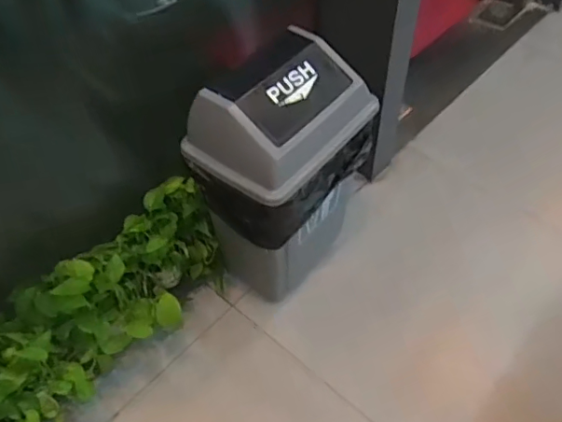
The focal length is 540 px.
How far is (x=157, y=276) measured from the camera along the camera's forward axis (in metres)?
1.340

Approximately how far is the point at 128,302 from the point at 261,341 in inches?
14.11

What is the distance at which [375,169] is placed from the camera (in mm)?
1678

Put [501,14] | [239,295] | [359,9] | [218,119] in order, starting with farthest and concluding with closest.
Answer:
[501,14] > [239,295] > [359,9] > [218,119]

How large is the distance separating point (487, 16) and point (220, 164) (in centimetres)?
188.3

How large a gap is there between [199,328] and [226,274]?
156 mm

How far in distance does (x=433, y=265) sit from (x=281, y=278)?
915 mm

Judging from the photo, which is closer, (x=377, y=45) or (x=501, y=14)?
(x=377, y=45)

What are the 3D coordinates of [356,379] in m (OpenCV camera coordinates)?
(0.189, 0.422, 1.351)

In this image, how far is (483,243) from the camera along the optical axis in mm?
1968

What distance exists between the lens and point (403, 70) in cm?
143.2

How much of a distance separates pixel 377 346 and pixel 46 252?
0.851m

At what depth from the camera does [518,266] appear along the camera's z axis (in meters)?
1.907

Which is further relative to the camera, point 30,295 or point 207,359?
point 207,359

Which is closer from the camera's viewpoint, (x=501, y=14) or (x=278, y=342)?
(x=278, y=342)

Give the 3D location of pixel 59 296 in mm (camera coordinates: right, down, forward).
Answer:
(-439, 169, 1068)

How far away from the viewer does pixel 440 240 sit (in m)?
2.031

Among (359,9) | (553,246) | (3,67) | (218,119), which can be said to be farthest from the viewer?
(3,67)

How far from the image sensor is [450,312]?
1.944 meters

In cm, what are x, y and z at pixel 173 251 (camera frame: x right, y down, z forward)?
(-25.5, 9.6, 128.1)

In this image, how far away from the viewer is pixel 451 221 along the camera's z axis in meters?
2.002

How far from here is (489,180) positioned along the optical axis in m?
1.912

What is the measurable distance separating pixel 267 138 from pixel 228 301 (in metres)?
0.580
